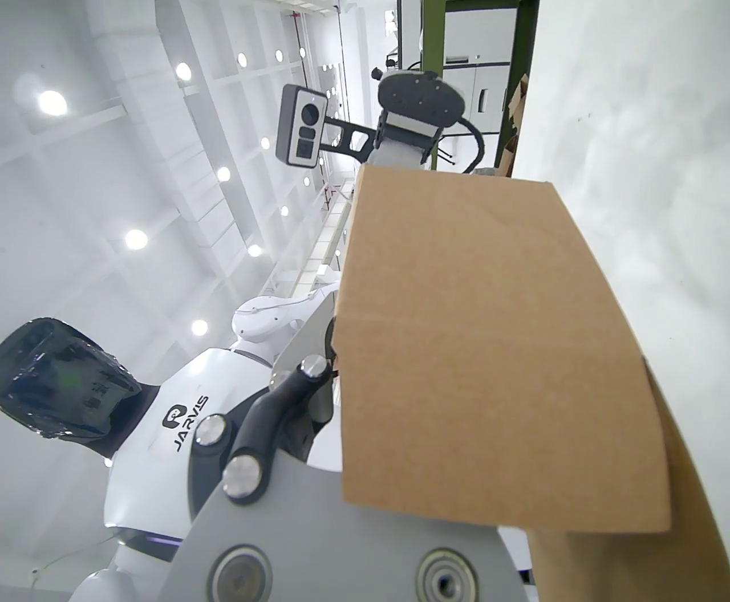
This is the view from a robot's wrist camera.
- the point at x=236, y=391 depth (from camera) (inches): 16
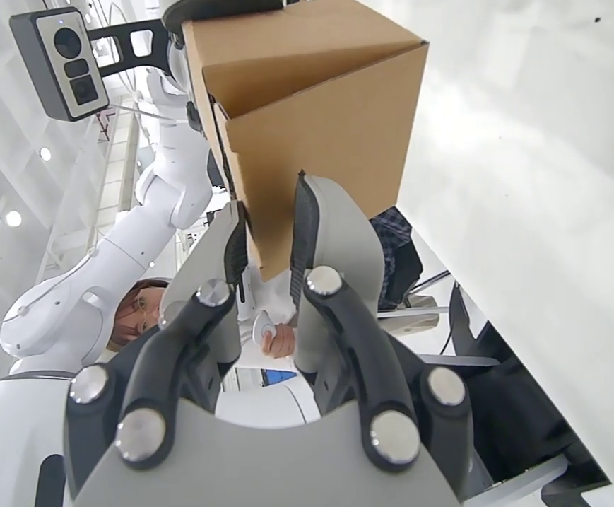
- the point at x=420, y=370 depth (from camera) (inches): 3
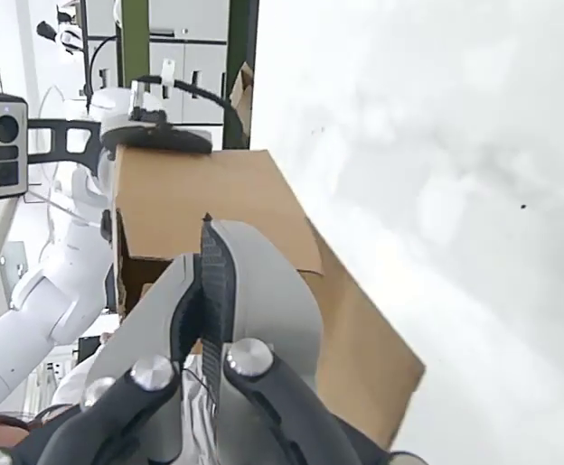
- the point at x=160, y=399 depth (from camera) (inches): 3
